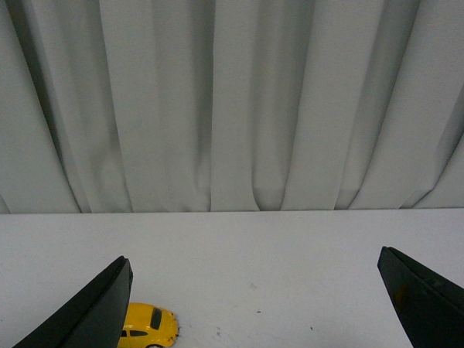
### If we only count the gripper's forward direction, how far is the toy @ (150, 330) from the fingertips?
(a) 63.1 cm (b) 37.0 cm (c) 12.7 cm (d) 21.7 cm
c

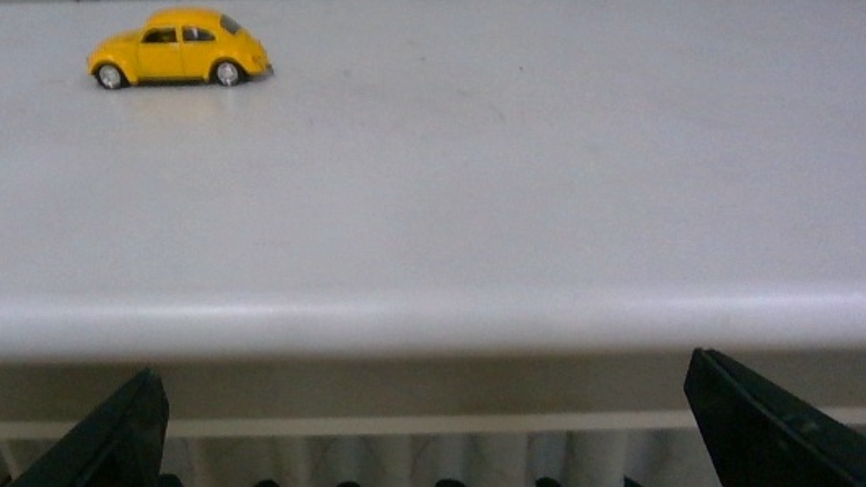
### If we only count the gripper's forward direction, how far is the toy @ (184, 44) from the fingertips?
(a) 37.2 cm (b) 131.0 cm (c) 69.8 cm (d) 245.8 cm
a

